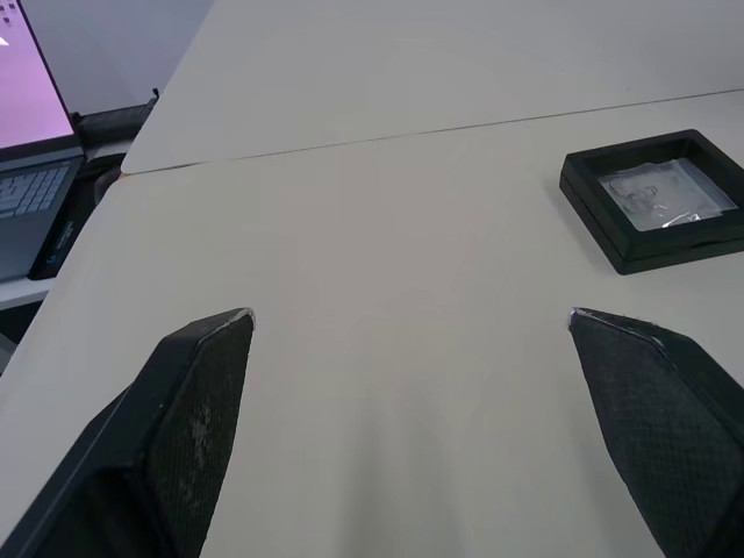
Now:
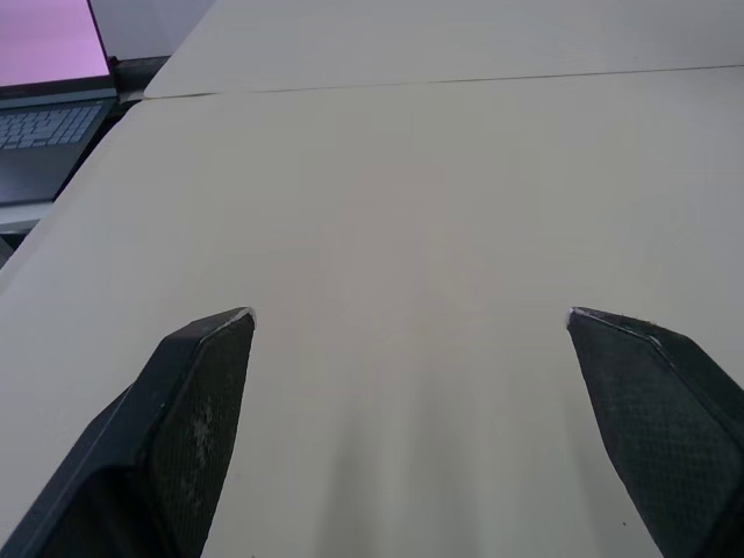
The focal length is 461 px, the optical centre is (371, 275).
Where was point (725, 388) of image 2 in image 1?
on the gripper
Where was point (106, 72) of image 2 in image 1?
[70, 131]
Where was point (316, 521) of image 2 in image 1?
out of view
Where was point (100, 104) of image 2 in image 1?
[67, 164]
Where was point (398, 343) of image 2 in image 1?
[450, 451]
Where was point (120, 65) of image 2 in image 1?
[83, 121]
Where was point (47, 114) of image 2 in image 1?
[11, 181]
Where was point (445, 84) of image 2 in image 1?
[439, 132]
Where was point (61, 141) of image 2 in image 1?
[29, 209]
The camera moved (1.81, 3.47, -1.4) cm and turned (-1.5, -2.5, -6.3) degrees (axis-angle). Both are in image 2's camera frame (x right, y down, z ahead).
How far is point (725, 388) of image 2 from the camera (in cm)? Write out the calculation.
Same point in image 1: it moves with the camera, so can't triangulate
Estimated depth ≈ 6.2 cm
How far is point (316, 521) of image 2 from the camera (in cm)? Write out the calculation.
Same point in image 1: out of view, so can't triangulate
Estimated depth ≈ 13.4 cm
